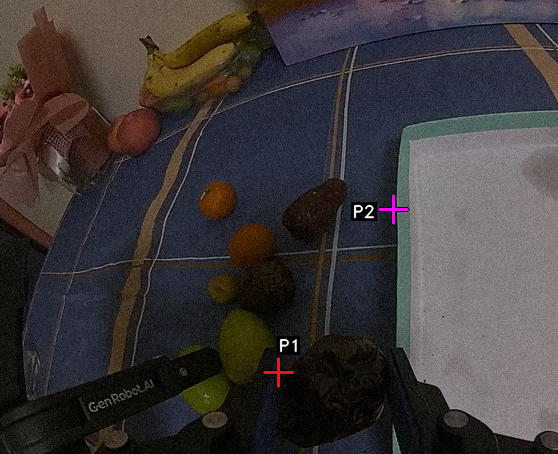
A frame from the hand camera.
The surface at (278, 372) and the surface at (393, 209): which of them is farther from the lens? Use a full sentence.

Given the surface at (278, 372) and the surface at (393, 209), the farther one from the lens is the surface at (393, 209).

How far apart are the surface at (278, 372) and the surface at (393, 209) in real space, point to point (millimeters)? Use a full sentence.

Measured point to point, the surface at (278, 372) and the surface at (393, 209) are 160 mm apart.

